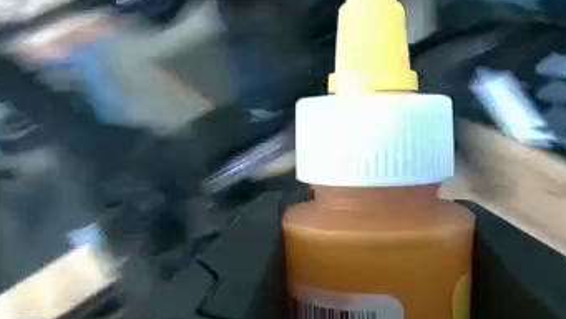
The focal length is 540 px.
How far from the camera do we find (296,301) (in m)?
0.085

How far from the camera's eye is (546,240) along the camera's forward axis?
462mm

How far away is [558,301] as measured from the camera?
2.48 inches

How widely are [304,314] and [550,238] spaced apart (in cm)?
45.0

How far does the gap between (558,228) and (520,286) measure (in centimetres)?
45.6

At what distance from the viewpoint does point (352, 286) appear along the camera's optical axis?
79 millimetres

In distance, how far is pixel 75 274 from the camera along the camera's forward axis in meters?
0.599

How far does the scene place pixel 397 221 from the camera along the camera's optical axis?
0.267 ft

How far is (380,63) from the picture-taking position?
8.9 centimetres

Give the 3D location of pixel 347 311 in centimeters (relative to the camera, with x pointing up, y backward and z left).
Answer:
(-2.2, -8.0, -1.0)

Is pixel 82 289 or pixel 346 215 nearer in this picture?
pixel 346 215

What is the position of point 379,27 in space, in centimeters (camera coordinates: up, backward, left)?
(2.3, -9.1, -1.7)

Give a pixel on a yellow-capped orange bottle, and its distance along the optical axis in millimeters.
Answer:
(370,265), 79 millimeters

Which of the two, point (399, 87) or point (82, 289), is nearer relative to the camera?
point (399, 87)

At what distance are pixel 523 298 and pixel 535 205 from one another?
0.479m

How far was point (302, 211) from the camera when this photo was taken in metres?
0.089

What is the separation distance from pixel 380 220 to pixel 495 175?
0.505m
